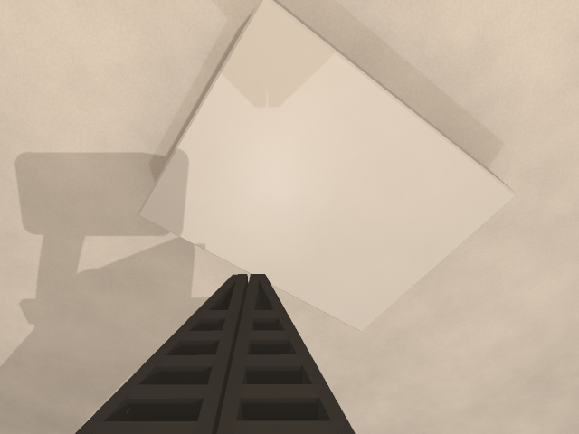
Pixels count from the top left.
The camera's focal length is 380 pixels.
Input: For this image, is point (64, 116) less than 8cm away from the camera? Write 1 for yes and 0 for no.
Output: 0
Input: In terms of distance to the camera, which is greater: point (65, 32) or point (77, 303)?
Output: point (77, 303)
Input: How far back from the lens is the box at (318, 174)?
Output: 13.6cm
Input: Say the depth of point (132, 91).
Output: 14.5cm
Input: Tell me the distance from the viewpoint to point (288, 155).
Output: 13.2cm
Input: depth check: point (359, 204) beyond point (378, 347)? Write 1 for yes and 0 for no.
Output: 0
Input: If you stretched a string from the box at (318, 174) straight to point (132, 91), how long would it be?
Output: 7.8cm
